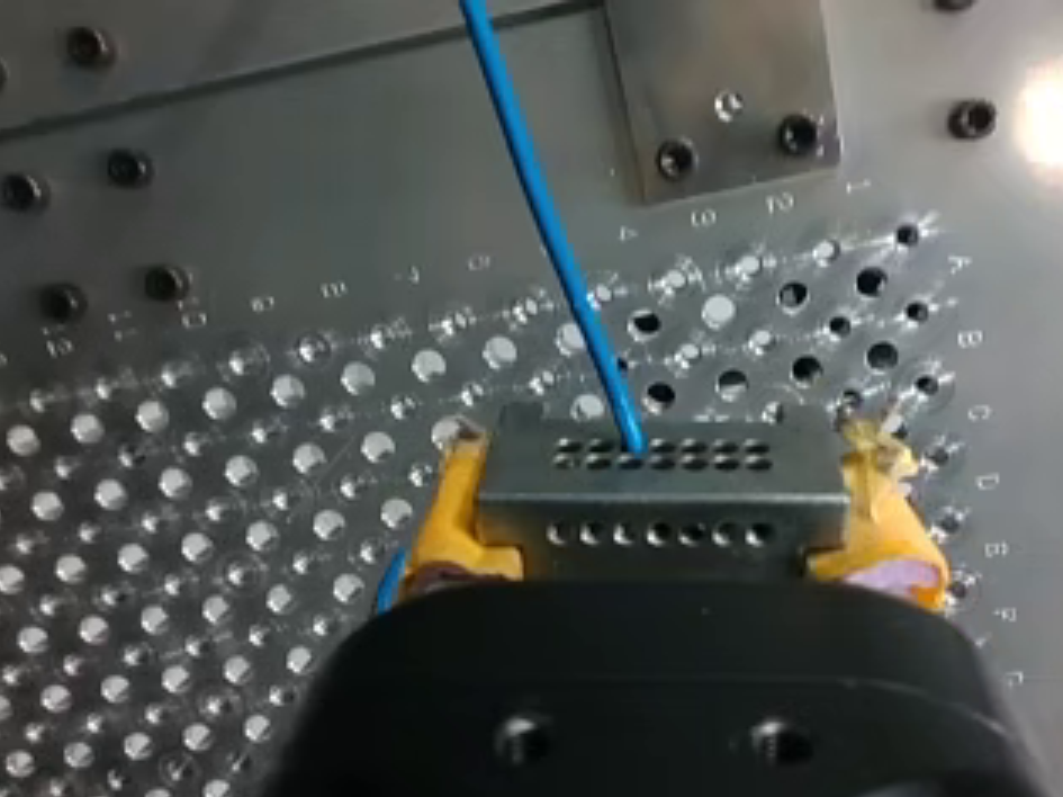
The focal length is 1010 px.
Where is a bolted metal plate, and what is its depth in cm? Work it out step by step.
Position in the image: (713, 82)
Edges: (618, 105), (827, 67)
Size in the image = √((827 - 618)² + (105 - 67)²) = 212 px
True size ≈ 5.2 cm
Distance from the camera = focal length × true size / size in the image = 1010 × 5.2 / 212 = 24.8 cm
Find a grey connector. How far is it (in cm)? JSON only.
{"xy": [656, 460], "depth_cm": 12.4}
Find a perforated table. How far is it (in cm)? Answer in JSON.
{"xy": [200, 508], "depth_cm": 29.1}
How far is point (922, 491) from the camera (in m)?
0.277
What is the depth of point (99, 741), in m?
0.314
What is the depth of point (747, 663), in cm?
8.0
